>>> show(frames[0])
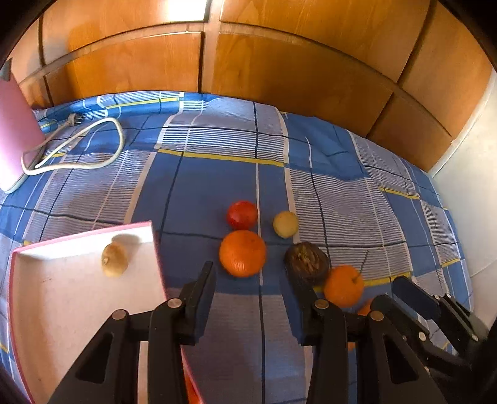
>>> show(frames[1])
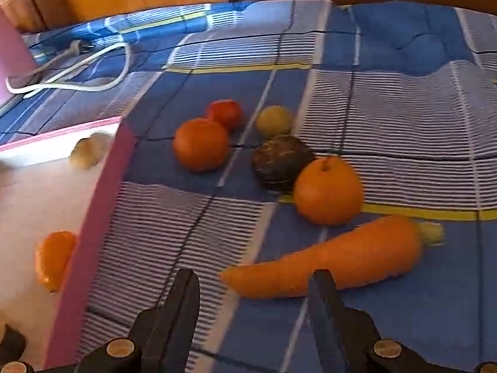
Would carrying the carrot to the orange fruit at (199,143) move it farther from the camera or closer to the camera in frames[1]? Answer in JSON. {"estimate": "farther"}
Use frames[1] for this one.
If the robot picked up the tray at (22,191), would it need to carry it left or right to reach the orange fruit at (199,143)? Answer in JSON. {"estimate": "right"}
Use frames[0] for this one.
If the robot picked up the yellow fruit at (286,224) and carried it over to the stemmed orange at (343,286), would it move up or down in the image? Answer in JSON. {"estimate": "down"}
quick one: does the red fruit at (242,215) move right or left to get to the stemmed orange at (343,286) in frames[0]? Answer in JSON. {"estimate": "right"}
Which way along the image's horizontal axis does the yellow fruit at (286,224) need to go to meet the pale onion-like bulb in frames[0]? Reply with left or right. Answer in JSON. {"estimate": "left"}
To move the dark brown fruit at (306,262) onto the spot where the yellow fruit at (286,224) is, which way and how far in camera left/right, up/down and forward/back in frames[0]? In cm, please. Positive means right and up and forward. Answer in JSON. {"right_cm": -1.4, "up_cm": 3.2, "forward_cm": 2.3}
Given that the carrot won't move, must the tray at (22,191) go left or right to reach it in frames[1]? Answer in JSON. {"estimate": "right"}
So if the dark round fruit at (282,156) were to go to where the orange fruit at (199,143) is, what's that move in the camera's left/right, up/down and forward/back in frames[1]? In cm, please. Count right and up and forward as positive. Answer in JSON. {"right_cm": -5.5, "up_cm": 1.0, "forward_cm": 2.0}
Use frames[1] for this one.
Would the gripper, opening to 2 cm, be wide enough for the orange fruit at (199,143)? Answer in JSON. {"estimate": false}
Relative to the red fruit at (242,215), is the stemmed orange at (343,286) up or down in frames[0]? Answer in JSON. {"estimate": "down"}
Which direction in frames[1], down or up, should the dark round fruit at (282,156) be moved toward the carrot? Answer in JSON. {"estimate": "down"}
